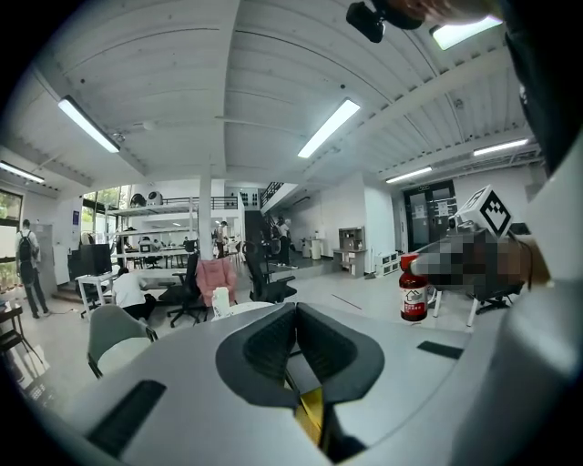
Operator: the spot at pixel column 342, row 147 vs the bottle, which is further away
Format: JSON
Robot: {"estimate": "spot at pixel column 342, row 147"}
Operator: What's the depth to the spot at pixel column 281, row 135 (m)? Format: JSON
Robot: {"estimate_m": 2.03}
